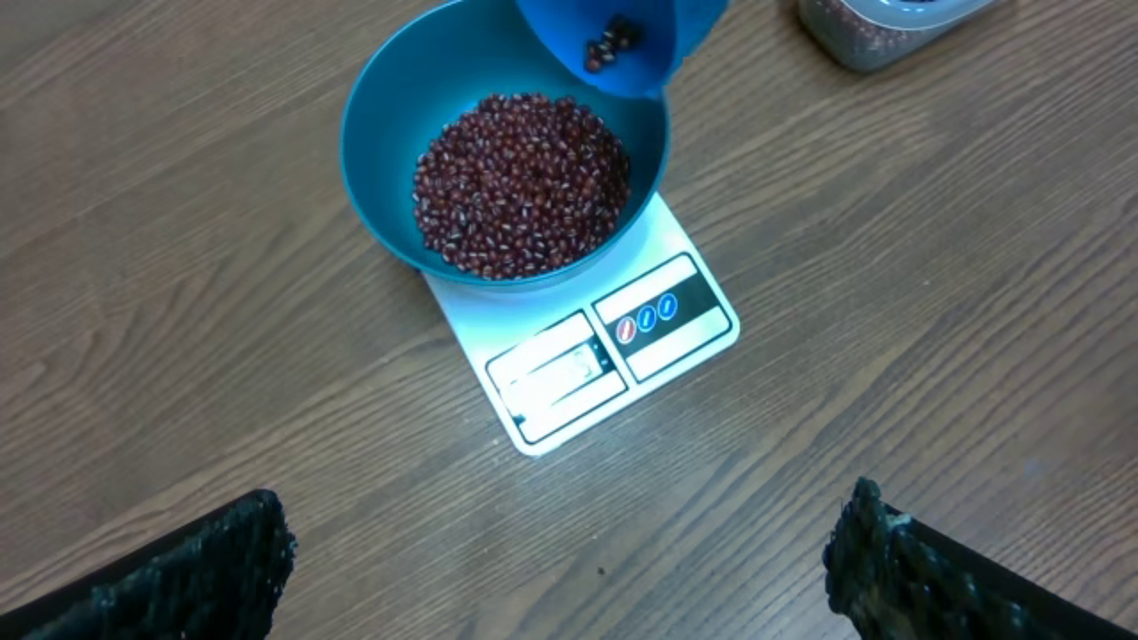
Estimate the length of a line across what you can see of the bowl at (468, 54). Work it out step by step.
Physical span ≈ 16.2 cm
Edge pixels: (363, 69), (620, 235)
Span in pixels = √((620 - 363)² + (235 - 69)²) = 306 px
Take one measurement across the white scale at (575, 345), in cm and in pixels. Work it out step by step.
Physical span ≈ 15.1 cm
Edge pixels: (476, 370), (697, 252)
Span in pixels = √((697 - 476)² + (370 - 252)²) = 251 px
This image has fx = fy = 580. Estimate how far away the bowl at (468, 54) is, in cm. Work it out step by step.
Depth = focal length × physical span / span in pixels = 580 × 16.2 / 306 = 30.7 cm
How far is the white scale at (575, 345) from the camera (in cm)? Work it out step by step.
Depth = focal length × physical span / span in pixels = 580 × 15.1 / 251 = 34.9 cm
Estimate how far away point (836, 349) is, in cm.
35.2
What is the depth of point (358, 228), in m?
0.39
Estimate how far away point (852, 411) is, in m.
0.34
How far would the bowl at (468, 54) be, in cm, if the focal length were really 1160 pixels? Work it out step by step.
Depth = focal length × physical span / span in pixels = 1160 × 16.2 / 306 = 61.4 cm
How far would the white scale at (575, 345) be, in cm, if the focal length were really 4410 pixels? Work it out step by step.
Depth = focal length × physical span / span in pixels = 4410 × 15.1 / 251 = 265.3 cm
